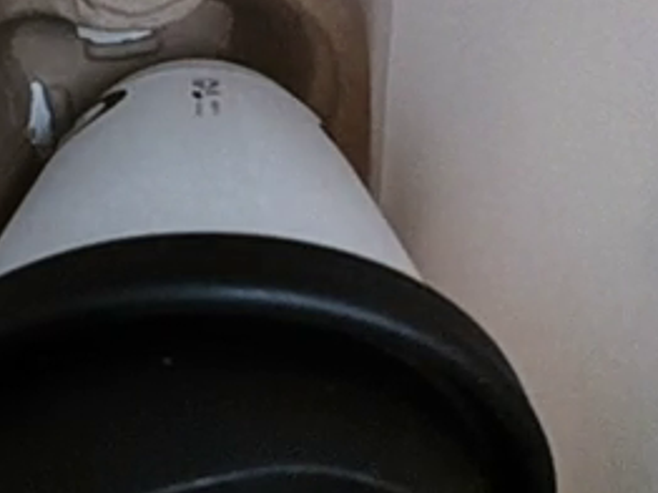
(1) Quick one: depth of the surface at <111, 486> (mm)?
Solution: 68 millimetres
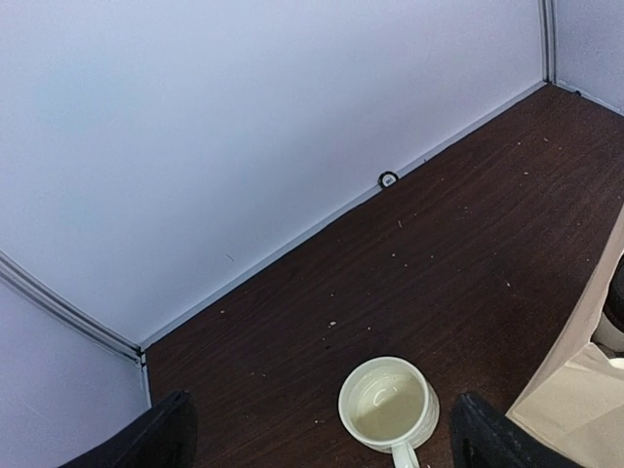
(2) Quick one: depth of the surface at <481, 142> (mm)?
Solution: 569 millimetres
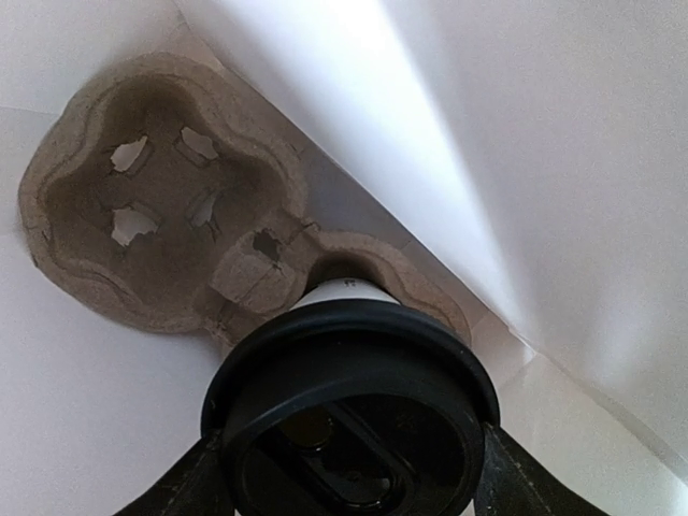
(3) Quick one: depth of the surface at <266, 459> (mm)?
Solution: 76 millimetres
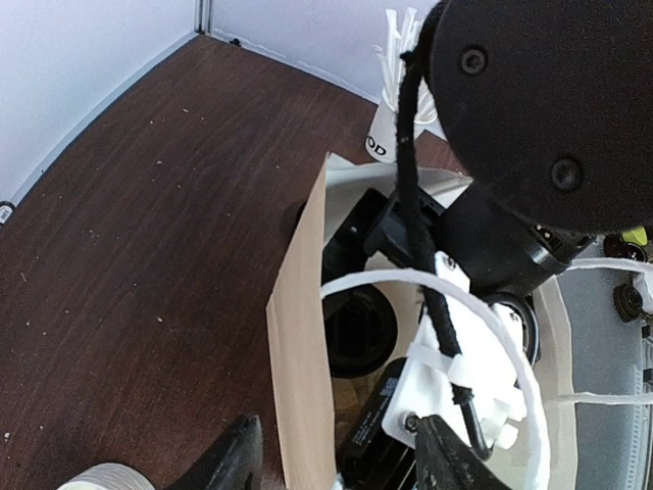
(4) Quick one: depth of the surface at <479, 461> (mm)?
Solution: 64 millimetres
